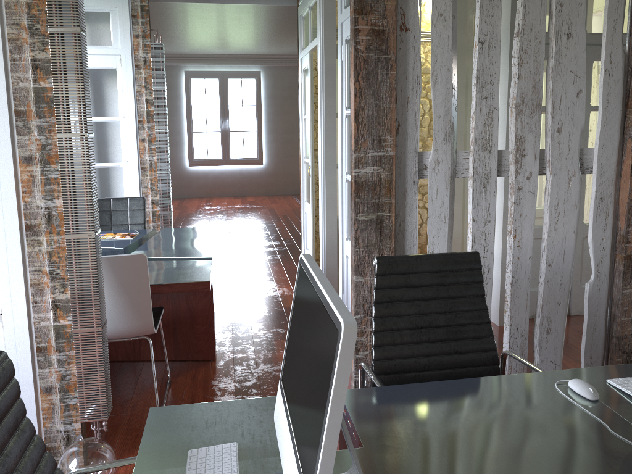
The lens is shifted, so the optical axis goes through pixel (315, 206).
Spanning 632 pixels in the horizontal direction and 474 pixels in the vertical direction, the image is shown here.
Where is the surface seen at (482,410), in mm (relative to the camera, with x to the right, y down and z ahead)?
(455, 559, 1496)

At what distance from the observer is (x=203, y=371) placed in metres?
3.42

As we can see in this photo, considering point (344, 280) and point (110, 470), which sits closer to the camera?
point (110, 470)

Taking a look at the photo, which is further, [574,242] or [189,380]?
[189,380]

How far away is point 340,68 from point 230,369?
2090 millimetres

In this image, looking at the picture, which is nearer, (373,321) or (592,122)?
(373,321)

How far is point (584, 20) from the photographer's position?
2.38 meters

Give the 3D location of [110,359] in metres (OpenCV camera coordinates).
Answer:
(-1.34, 1.00, 3.57)

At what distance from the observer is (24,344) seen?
2.24 meters

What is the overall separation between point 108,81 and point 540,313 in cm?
455

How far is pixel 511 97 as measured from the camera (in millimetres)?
2387

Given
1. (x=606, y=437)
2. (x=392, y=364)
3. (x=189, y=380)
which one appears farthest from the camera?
(x=189, y=380)

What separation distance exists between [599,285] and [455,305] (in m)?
0.96

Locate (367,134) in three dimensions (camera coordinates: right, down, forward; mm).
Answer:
(212, -297, 2250)

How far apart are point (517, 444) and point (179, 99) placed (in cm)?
1104

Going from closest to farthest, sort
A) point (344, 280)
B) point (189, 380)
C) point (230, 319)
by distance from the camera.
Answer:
point (189, 380), point (344, 280), point (230, 319)

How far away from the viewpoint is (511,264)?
8.17 ft

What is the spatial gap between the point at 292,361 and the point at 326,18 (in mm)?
3689

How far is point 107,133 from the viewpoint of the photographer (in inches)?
215

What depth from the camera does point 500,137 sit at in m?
3.98

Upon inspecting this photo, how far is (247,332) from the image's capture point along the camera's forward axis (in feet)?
13.3

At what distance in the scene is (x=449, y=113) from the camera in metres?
2.34

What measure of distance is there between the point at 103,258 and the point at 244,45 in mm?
8232
